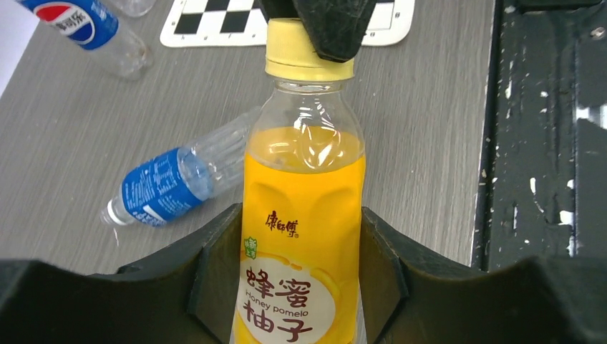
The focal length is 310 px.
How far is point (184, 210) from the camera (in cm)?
30.8
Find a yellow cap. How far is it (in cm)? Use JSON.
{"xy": [293, 62], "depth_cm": 9.9}
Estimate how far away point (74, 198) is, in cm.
39.6
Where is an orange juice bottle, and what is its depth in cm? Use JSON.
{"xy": [304, 157], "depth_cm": 10.8}
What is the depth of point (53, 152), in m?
0.43
